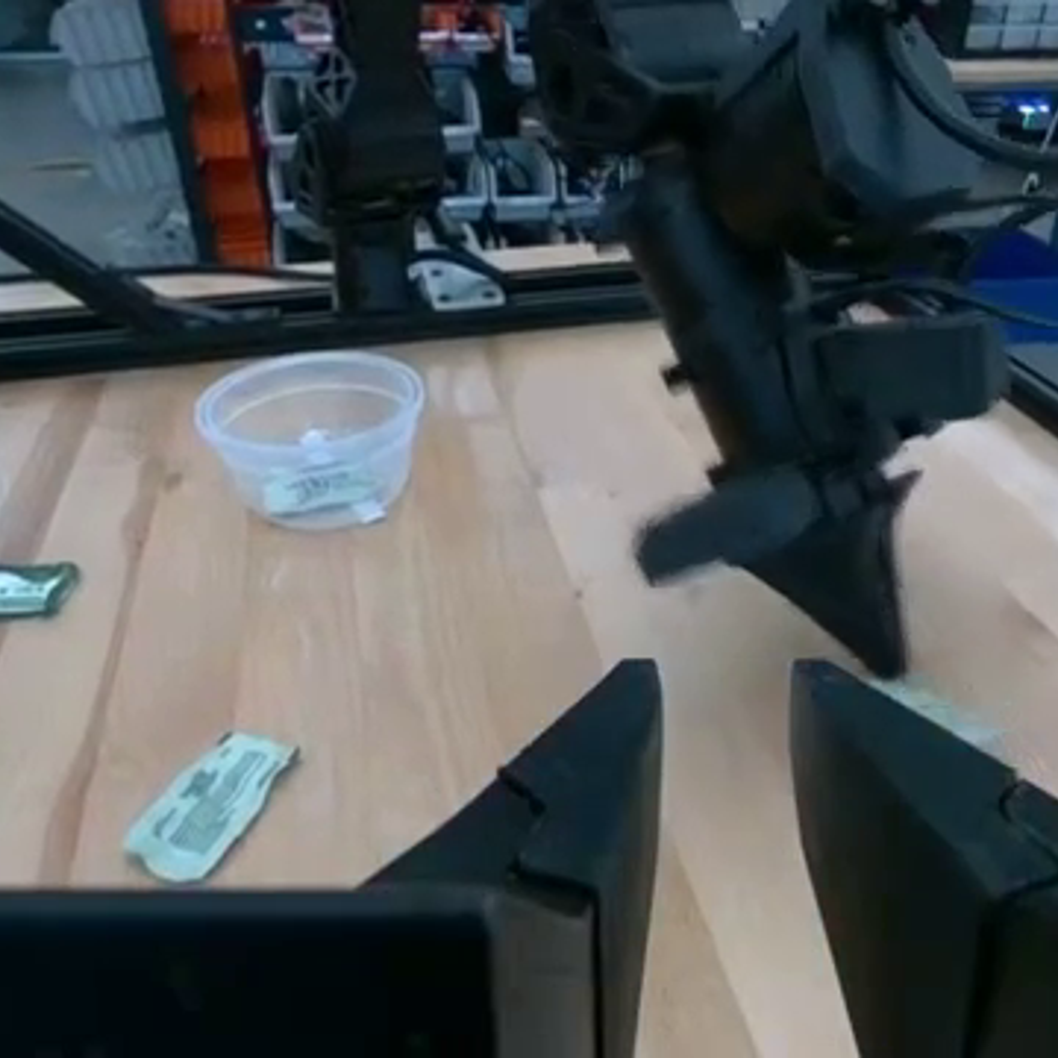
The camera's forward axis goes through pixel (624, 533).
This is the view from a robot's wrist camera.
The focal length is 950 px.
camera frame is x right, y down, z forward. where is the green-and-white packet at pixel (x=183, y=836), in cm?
(-14.2, 9.8, 30.2)

